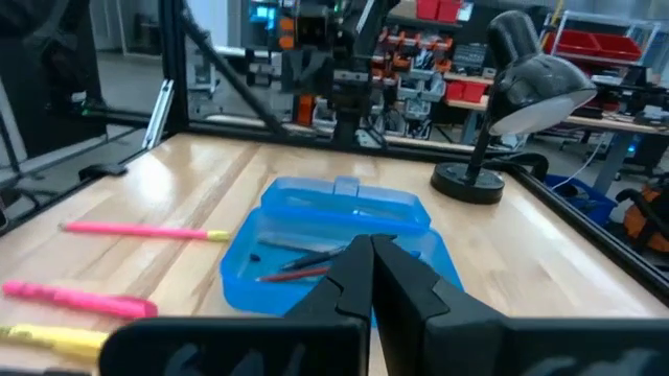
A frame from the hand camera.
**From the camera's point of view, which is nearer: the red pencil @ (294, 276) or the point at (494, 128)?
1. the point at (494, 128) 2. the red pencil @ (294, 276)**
2

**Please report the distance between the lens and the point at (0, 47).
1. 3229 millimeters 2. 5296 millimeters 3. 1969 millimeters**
3

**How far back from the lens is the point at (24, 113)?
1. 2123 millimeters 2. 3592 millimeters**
1

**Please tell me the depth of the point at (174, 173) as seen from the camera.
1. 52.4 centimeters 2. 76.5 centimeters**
1

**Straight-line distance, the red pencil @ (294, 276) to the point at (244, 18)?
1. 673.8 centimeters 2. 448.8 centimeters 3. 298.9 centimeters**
2

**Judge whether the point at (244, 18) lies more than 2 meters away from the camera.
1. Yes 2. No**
1

